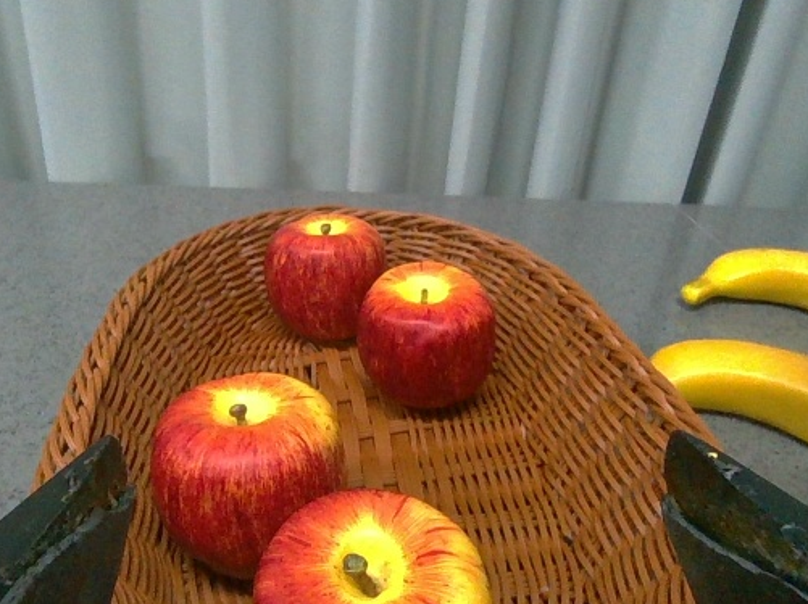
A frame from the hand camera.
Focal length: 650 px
lateral correction for the wicker basket seen at (570, 445) ... right
TCP to the wicker basket seen at (570, 445) along tool axis (cm) ... 14.1
hand-cam up/down offset from the gripper axis to the wicker basket seen at (570, 445) (cm; positive means up) ... -12.8
